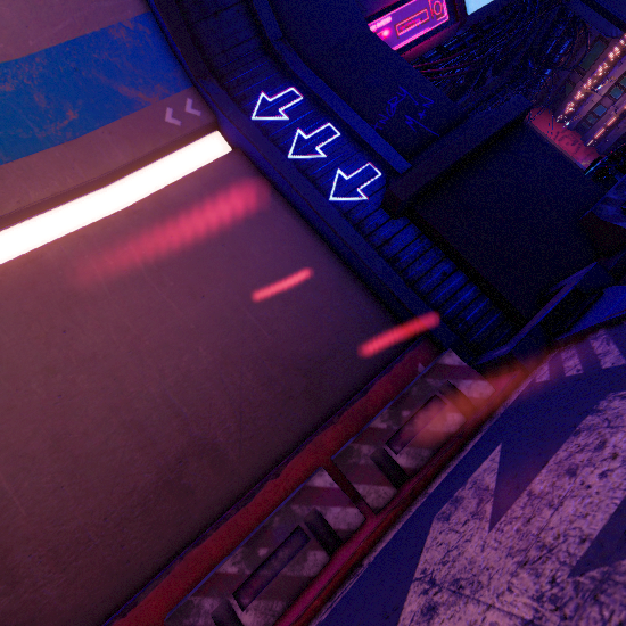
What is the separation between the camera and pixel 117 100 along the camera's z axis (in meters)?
8.21

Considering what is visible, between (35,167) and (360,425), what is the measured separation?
27.1 ft

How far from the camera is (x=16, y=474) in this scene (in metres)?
6.11

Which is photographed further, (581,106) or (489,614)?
(581,106)

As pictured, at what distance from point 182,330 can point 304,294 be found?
256cm

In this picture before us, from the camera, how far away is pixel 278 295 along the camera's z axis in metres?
7.83

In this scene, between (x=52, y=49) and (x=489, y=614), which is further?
(x=52, y=49)

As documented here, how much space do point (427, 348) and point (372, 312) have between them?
1.43 meters

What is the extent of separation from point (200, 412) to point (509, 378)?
5.28 metres

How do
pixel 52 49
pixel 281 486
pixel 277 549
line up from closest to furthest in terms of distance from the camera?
1. pixel 277 549
2. pixel 281 486
3. pixel 52 49

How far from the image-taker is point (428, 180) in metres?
7.50

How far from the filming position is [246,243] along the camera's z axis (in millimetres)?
8189

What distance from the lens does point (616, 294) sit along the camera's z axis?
4.97 meters

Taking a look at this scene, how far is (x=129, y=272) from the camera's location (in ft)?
25.3

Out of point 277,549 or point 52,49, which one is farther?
point 52,49

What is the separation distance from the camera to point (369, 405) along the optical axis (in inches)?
260

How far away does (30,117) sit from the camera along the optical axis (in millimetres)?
7641

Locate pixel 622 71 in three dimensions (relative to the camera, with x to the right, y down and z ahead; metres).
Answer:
(33.05, -25.87, 36.68)

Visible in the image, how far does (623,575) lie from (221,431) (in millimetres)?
5972

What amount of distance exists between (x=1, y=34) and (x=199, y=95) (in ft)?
11.6

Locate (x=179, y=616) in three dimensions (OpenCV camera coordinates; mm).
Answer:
(-1542, 3522, 4395)

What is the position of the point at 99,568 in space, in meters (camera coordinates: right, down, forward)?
(-3.21, 3.86, 5.78)

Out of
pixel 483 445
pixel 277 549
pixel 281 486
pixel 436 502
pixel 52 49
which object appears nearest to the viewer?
pixel 436 502
